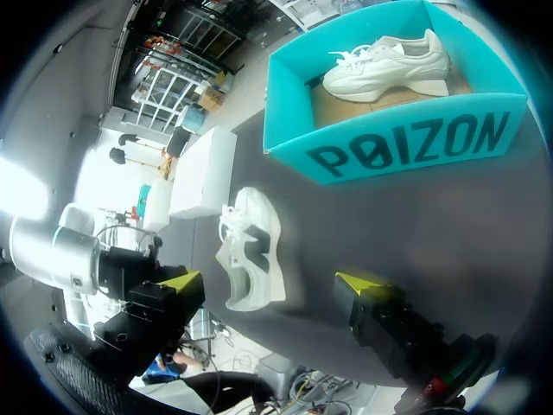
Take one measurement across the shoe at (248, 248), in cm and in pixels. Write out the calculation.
Physical span: about 12.5 cm
Edge pixels: (219, 251), (277, 247)
Apparent span = sqrt((277 - 219)^2 + (251 - 247)^2) = 58 px
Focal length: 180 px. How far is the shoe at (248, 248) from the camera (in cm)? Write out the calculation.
Depth = focal length * physical span / apparent span = 180 * 12.5 / 58 = 38.8 cm
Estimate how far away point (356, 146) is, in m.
0.202
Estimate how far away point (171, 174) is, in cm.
399.1
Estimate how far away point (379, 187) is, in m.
0.270
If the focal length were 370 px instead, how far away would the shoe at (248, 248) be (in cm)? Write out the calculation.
Depth = focal length * physical span / apparent span = 370 * 12.5 / 58 = 79.7 cm
